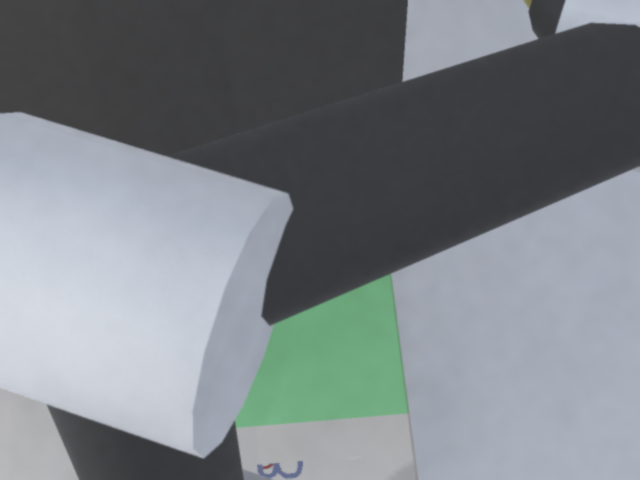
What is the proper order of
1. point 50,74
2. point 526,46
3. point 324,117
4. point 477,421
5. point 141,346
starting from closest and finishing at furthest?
point 141,346
point 324,117
point 526,46
point 50,74
point 477,421

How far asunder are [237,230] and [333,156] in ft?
0.283

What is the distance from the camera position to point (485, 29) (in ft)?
6.750

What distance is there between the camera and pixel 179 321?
18.01 inches

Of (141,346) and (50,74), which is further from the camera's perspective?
(50,74)

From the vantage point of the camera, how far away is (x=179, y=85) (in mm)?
961

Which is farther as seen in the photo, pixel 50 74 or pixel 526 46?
pixel 50 74

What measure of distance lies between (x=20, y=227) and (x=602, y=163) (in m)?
0.293

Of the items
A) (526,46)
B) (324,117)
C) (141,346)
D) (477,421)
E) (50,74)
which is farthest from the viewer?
(477,421)

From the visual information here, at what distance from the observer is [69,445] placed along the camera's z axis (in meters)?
0.584

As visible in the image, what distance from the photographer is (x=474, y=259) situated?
186.0 centimetres

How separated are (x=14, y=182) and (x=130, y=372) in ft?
0.252

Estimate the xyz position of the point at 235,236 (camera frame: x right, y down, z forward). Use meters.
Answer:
(-0.028, -0.001, 0.466)

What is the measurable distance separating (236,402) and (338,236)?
0.074 meters

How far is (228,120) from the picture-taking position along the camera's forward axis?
1.001 meters

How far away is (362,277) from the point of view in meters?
0.562

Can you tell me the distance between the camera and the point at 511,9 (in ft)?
6.811

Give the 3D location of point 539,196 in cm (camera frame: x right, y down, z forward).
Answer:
(9.7, -1.9, 62.2)

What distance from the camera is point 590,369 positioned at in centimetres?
177.7

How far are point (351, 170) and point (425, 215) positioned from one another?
0.136ft

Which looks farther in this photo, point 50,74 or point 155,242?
point 50,74

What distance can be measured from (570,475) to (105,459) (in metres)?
1.222

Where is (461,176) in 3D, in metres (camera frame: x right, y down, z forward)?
(0.058, -0.026, 0.577)
